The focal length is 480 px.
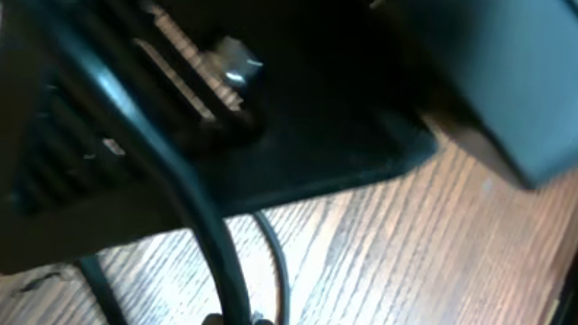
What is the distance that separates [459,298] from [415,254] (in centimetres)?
4.5

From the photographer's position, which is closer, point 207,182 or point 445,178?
point 207,182

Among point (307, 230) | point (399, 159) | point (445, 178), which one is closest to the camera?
point (399, 159)

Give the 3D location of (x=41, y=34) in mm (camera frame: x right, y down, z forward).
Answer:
(-34, -18, 62)

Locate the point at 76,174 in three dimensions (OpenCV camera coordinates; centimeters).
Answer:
(-3.6, 0.2, 7.7)

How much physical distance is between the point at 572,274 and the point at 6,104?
0.37 meters

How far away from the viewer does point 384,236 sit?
0.24 meters

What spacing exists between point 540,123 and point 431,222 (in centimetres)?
23.3

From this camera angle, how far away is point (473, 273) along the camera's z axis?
0.928 ft

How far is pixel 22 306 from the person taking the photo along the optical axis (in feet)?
0.51

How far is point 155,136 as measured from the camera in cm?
6.8

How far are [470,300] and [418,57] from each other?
0.27 m

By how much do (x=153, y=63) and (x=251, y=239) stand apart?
0.14 meters

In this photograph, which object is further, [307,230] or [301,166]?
[307,230]

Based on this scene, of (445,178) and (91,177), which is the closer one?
(91,177)

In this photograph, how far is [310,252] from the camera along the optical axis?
0.22 metres

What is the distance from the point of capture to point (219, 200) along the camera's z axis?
7.0 cm

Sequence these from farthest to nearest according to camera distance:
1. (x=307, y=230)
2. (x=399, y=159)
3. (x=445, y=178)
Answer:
(x=445, y=178), (x=307, y=230), (x=399, y=159)

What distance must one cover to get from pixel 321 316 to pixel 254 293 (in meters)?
0.04

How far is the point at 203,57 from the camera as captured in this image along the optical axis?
0.213 ft

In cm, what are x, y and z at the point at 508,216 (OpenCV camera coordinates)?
(13.3, 3.3, 29.9)

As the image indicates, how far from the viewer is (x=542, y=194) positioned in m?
0.32

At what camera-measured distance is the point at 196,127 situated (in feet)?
0.23
